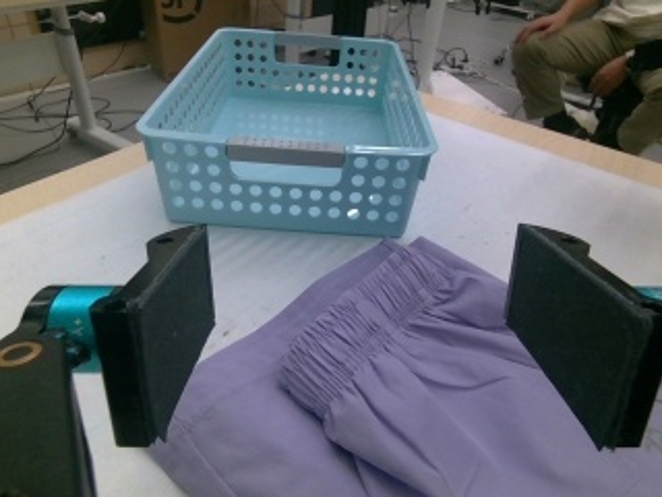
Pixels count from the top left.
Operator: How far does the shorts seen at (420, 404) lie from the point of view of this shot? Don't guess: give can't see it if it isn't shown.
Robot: 8.3 inches from the camera.
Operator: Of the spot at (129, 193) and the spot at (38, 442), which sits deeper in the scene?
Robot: The spot at (129, 193) is deeper.
